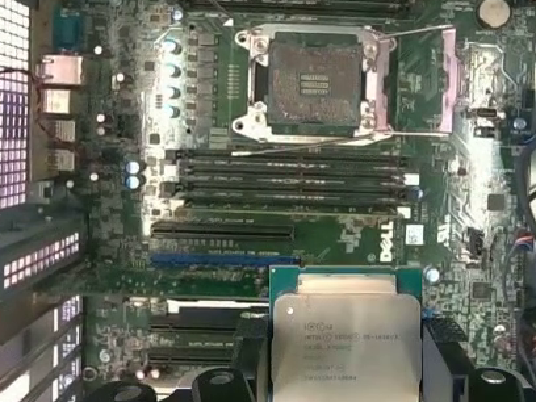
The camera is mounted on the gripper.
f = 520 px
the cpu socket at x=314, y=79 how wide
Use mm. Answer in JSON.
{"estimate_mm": 87}
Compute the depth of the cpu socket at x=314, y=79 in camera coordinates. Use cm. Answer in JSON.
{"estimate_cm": 33}
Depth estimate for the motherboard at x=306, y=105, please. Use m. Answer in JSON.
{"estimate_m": 0.33}
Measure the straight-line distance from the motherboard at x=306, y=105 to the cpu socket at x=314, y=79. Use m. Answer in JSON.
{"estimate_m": 0.02}
